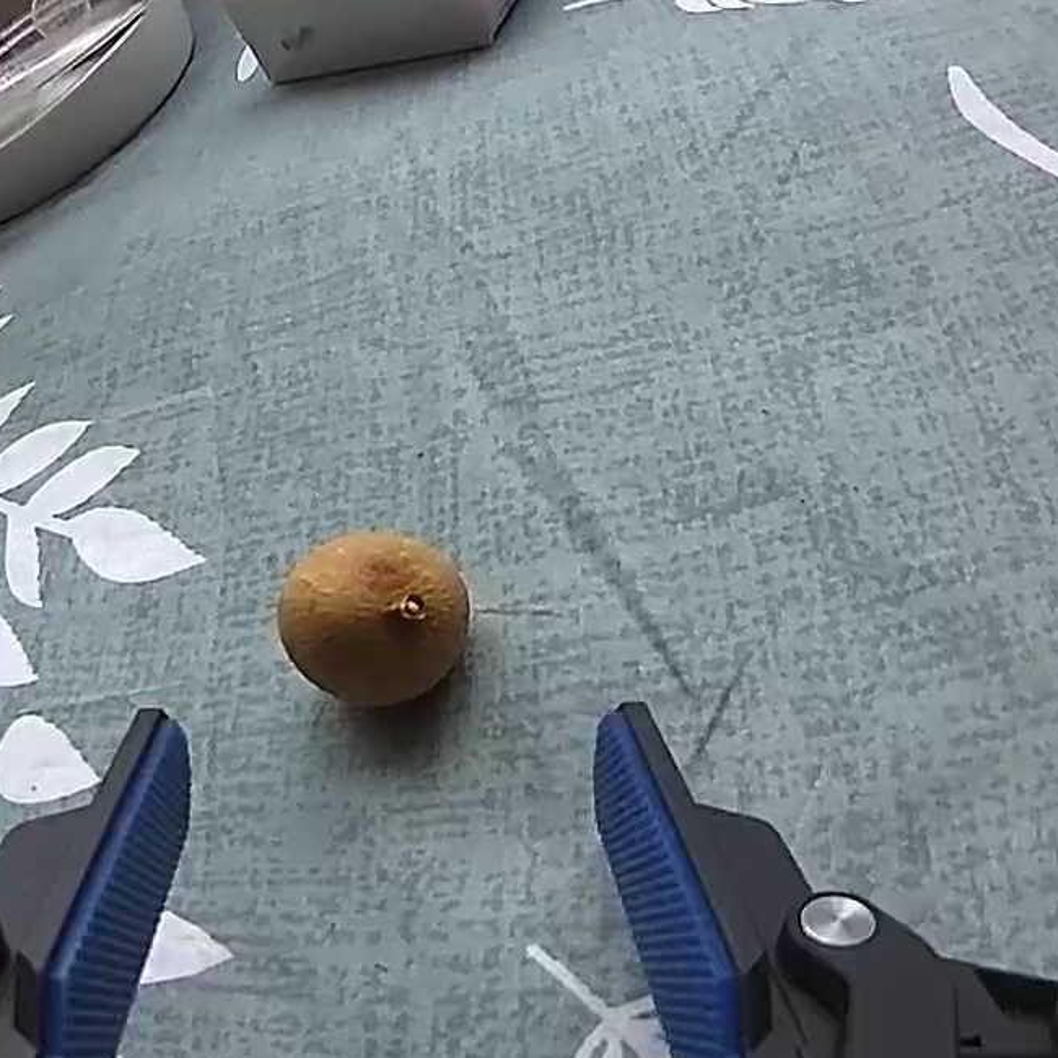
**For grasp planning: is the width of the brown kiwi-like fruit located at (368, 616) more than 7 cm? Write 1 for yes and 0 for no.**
0

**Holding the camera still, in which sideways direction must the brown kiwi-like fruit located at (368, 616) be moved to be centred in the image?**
Right

